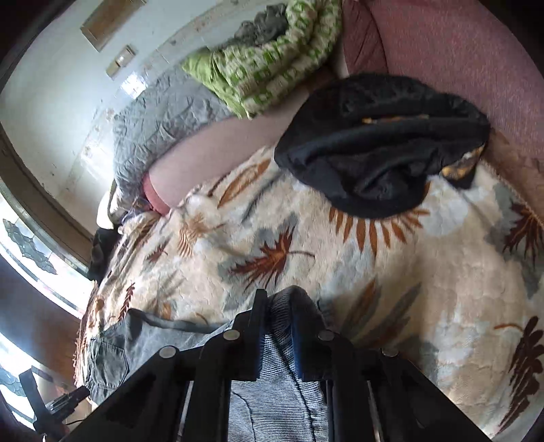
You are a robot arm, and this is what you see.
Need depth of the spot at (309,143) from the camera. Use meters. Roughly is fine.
0.31 m

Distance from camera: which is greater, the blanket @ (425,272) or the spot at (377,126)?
the spot at (377,126)

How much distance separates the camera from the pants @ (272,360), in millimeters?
112 mm

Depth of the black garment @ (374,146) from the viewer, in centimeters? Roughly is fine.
26 cm

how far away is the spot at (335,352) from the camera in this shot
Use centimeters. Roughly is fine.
6 cm

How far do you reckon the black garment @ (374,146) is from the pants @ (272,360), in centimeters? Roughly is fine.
30 cm

